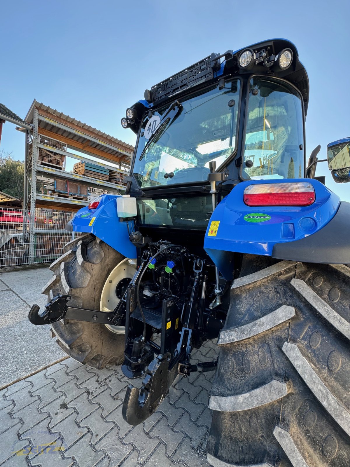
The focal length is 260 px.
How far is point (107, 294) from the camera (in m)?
2.282
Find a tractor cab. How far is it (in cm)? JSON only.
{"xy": [222, 122], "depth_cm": 190.2}
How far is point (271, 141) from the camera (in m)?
1.866
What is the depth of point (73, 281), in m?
2.054
